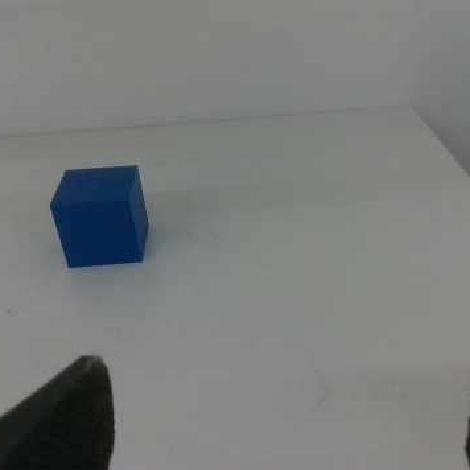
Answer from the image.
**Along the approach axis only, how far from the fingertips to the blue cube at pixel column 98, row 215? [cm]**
27.0 cm.

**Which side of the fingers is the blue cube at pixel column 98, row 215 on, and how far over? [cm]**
Left by 11.3 cm.

